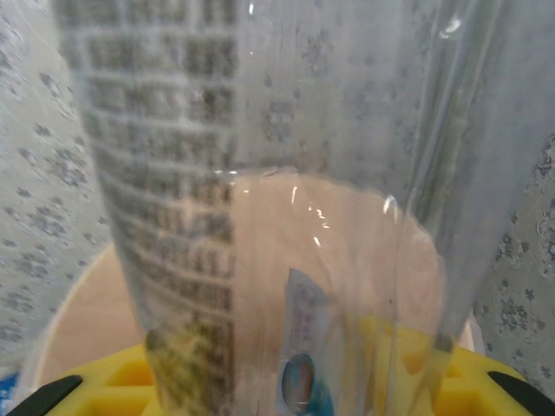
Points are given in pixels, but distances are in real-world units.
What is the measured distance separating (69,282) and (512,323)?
22.71 inches

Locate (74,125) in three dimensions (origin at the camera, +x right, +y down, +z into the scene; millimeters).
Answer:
(-205, -83, 336)

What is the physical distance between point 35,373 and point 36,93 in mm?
246

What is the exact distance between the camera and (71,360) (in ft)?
0.715

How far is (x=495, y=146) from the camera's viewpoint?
47.3 centimetres

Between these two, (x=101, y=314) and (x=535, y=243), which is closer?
(x=101, y=314)

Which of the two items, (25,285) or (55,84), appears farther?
(25,285)

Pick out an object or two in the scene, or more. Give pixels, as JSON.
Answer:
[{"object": "clear bottle", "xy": [261, 173]}]

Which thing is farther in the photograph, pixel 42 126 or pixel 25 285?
pixel 25 285

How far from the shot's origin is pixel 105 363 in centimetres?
6.8

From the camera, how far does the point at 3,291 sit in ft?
1.520

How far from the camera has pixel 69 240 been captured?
1.414ft

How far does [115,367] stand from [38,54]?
1.076 ft

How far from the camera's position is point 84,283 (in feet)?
0.798

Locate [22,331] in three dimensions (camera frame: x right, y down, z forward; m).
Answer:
(-0.402, 0.194, 0.527)

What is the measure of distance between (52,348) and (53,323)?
0.055ft

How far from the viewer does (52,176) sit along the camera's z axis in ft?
1.204

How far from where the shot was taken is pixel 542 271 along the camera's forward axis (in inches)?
12.91
